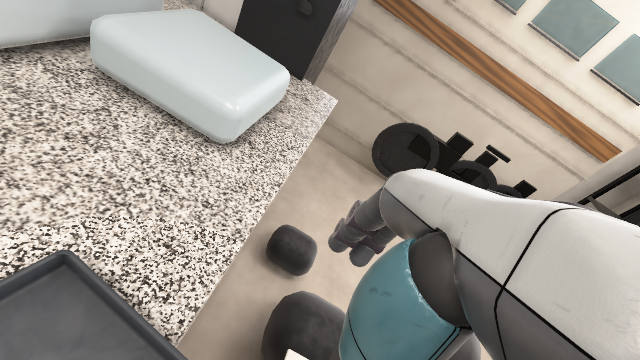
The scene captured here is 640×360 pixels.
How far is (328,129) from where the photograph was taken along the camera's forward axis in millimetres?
2848

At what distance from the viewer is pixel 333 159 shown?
9.156 ft

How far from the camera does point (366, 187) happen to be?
2738 mm

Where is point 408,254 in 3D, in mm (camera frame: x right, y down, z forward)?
(31, 26, 98)

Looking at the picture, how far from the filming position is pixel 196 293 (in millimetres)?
523

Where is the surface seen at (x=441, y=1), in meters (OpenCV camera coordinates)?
(0.893, -1.312, 2.050)

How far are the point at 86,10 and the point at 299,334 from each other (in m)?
1.306

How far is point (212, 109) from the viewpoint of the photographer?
2.383ft

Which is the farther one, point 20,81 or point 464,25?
point 464,25

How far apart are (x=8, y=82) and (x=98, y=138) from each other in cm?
22.8

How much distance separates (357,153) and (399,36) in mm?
1130

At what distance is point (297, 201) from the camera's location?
213.9 centimetres

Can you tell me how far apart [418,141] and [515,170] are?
109.6 cm

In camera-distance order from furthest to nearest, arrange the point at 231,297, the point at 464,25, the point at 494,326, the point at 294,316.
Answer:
the point at 464,25 > the point at 231,297 > the point at 294,316 > the point at 494,326

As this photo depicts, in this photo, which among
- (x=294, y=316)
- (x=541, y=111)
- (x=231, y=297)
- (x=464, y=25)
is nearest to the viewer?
(x=294, y=316)

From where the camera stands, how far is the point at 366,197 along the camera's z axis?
2.622m

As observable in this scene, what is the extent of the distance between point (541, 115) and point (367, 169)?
1.532m

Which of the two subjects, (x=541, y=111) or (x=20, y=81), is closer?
(x=20, y=81)

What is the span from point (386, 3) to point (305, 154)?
4.489ft

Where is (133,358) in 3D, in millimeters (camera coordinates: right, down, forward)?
(-274, 262, 410)

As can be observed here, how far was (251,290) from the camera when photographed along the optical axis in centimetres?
150.7

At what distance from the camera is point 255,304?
4.814ft

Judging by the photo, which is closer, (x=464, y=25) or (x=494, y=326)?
(x=494, y=326)
